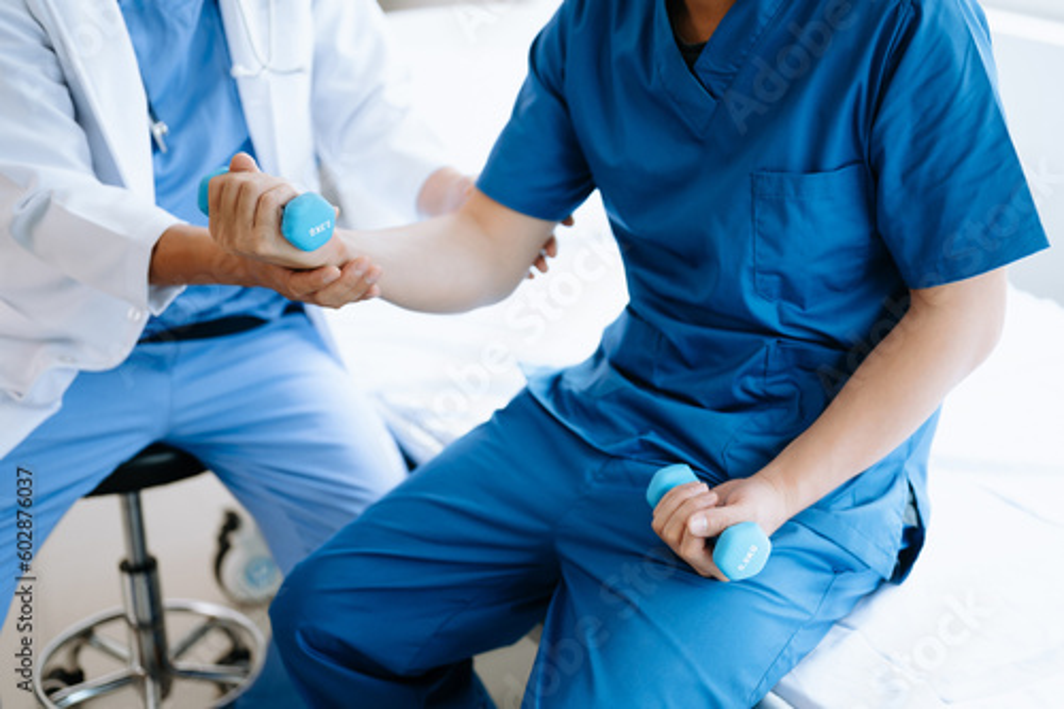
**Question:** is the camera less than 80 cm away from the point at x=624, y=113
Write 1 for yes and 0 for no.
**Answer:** 0

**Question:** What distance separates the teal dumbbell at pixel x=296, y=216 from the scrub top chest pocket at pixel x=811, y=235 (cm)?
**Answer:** It's about 49.0 cm.

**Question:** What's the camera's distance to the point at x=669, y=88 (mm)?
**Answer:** I'd say 1648 mm.

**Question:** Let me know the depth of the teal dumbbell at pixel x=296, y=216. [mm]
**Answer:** Maybe 1556 mm.

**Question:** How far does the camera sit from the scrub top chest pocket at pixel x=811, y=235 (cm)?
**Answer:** 158.1 cm from the camera.

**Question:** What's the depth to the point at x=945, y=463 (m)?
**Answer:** It's 1.978 m away.

